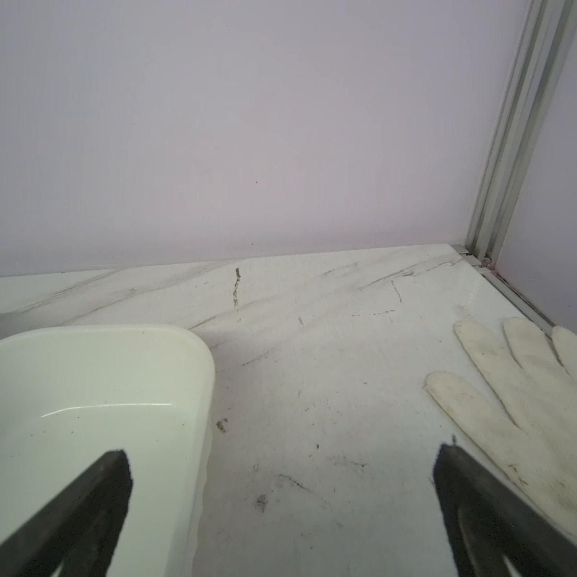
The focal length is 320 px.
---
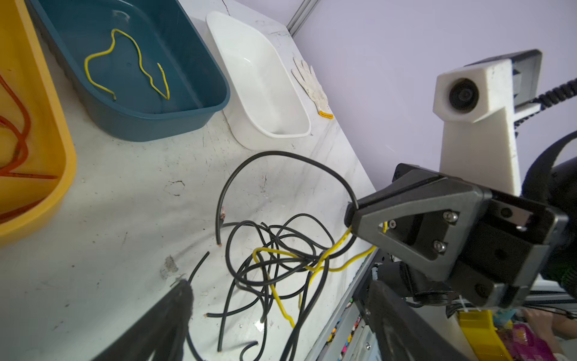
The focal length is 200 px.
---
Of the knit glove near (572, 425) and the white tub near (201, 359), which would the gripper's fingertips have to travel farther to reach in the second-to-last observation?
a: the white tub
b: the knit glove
b: the knit glove
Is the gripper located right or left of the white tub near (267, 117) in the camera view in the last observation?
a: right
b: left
a: right
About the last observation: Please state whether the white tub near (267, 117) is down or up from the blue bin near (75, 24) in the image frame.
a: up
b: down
b: down
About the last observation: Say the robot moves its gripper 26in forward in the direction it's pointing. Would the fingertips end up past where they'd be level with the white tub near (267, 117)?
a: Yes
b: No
a: Yes
